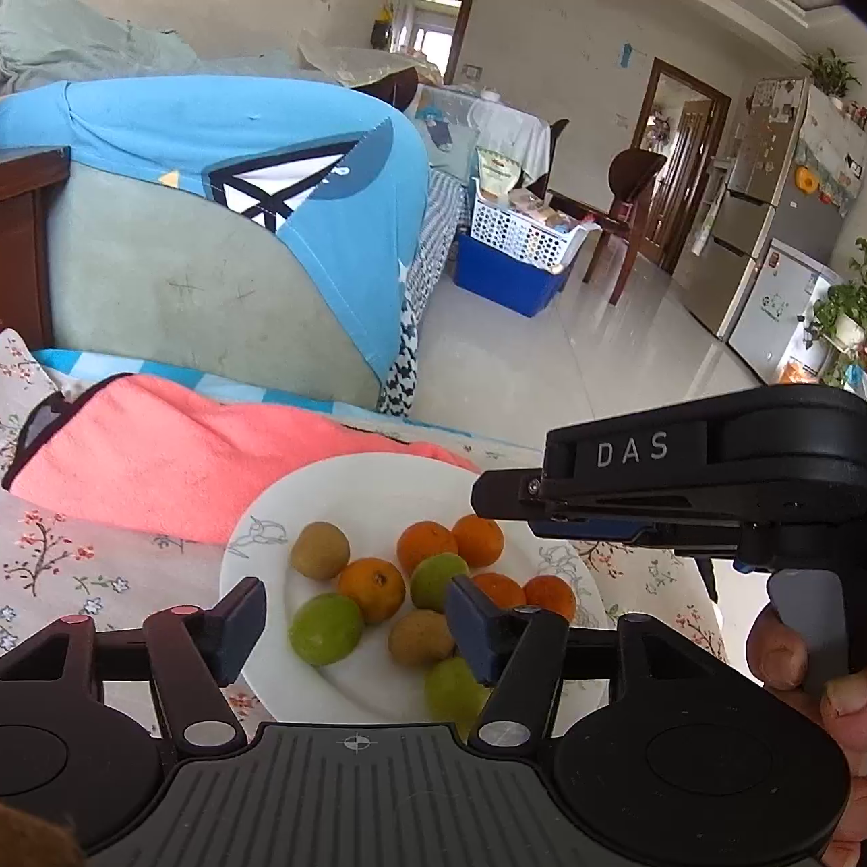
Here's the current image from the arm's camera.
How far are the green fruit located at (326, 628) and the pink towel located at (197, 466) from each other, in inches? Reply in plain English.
Straight-line distance, the green fruit located at (326, 628) to the pink towel located at (197, 466): 4.8 inches.
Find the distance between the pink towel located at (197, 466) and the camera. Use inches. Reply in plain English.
The pink towel located at (197, 466) appears at a camera distance of 10.7 inches.
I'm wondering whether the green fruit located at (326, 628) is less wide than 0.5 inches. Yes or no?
No
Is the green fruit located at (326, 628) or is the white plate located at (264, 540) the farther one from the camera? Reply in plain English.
Of the two, the green fruit located at (326, 628) and the white plate located at (264, 540), the farther is the white plate.
